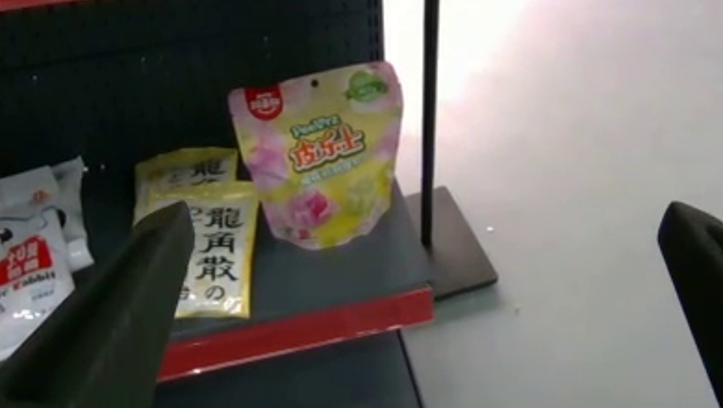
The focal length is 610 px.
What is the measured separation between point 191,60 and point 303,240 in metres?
0.266

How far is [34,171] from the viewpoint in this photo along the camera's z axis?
2.405ft

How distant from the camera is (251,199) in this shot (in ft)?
2.477

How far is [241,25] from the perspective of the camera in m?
0.758

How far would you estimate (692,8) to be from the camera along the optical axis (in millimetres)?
1942

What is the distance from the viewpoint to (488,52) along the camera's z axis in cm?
177.9

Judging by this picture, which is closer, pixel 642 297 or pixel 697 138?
pixel 642 297

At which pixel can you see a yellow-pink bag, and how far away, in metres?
(316,153), 0.640 metres

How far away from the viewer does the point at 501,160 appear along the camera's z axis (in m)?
1.501

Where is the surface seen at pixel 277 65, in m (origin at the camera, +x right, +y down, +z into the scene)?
(-0.106, -0.175, 0.803)

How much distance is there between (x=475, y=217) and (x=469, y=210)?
0.026 meters

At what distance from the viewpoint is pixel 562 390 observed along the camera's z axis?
3.589 ft

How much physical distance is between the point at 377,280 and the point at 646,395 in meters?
0.697

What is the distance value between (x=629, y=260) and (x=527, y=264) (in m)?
0.225

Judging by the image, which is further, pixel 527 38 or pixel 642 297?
pixel 527 38

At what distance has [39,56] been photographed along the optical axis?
2.380 ft

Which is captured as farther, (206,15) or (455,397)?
(455,397)

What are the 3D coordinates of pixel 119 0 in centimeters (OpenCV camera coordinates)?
(-26.8, -22.5, 70.7)
